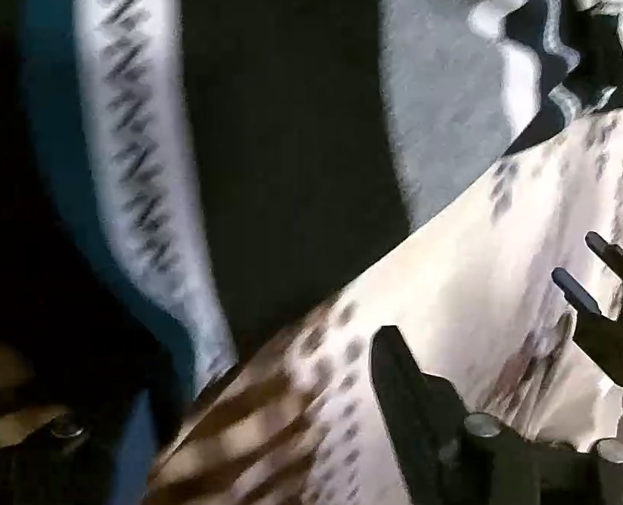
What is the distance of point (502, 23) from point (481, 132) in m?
0.06

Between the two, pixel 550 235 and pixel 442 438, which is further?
pixel 550 235

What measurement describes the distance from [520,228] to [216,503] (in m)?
0.25

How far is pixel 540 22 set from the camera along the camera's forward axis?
221 millimetres

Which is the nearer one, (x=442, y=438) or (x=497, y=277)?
(x=442, y=438)

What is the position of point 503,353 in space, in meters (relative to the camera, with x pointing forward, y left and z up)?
(0.352, -0.158, -0.085)

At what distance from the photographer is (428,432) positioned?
0.08 m

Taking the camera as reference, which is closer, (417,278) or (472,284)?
(417,278)

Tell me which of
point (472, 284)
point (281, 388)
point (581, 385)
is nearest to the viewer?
point (281, 388)

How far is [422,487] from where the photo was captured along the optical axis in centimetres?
7.7

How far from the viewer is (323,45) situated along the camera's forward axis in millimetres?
115

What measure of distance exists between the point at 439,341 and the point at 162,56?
0.22 metres

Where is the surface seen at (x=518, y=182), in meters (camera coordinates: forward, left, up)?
(0.266, -0.131, 0.041)

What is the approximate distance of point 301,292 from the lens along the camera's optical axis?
0.14 metres

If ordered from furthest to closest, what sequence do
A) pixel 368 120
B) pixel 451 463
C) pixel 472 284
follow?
pixel 472 284 → pixel 368 120 → pixel 451 463

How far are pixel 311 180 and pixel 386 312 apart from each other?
9.4 cm

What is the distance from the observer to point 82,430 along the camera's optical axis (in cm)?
7.7

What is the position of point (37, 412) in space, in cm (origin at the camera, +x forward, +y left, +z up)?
(10.0, 7.0, -4.4)

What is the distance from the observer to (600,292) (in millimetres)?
651

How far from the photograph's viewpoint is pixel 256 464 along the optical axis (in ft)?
0.58

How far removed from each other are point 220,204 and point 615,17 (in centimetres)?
43.2

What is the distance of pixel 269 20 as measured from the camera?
0.10 m

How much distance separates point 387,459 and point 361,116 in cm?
21.5
